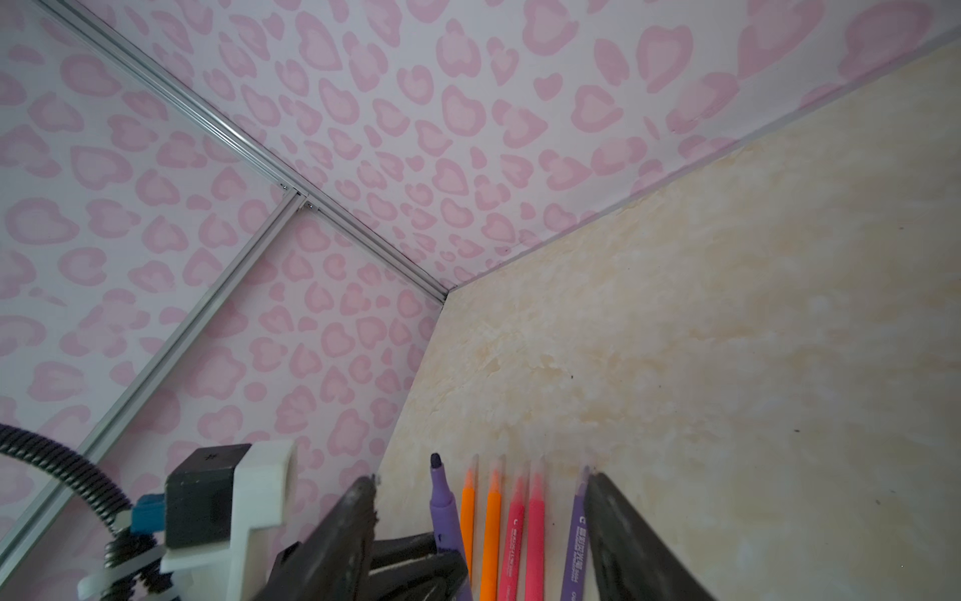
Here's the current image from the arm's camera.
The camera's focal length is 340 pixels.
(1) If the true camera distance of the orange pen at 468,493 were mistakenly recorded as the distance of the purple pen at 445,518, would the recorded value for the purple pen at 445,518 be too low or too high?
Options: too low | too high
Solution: too high
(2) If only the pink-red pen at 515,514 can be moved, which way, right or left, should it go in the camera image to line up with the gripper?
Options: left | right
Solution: left
